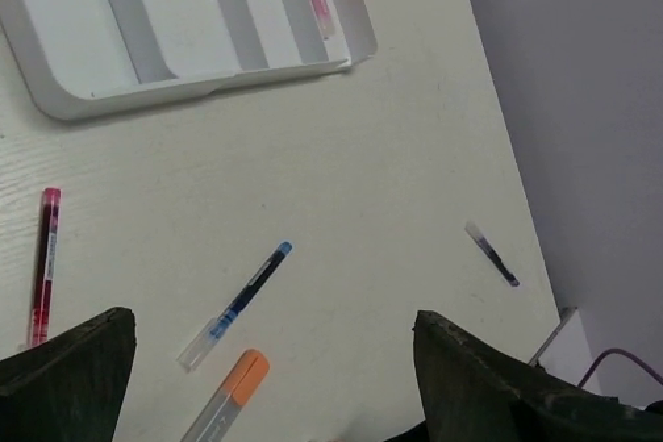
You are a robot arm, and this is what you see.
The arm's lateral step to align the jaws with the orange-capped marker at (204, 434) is 5.8 cm to the left.
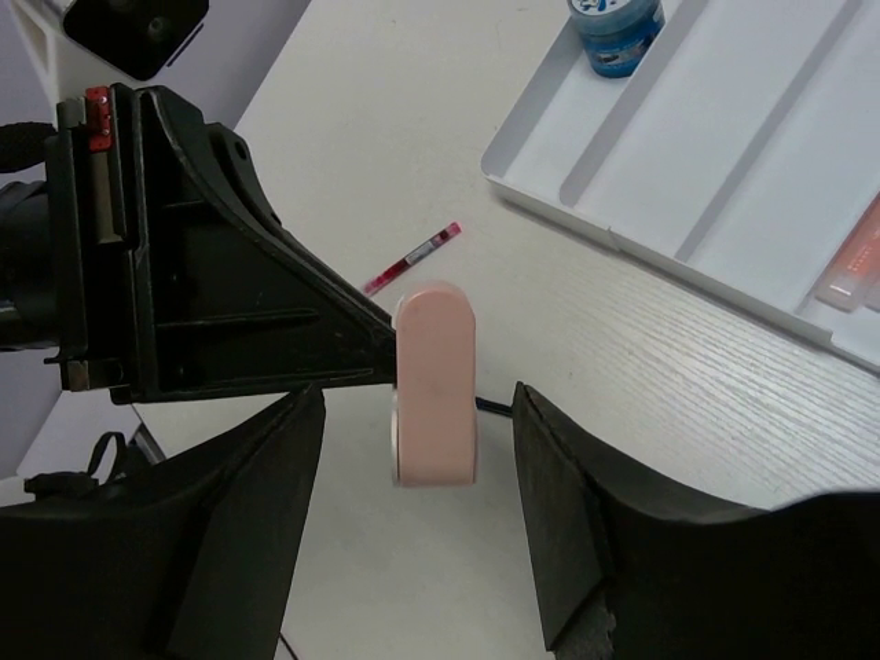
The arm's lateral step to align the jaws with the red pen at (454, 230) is 1.7 cm to the right.
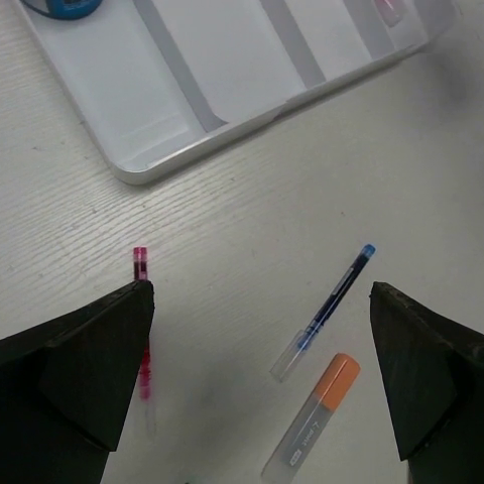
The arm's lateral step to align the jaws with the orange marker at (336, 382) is 5.7 cm to the right.
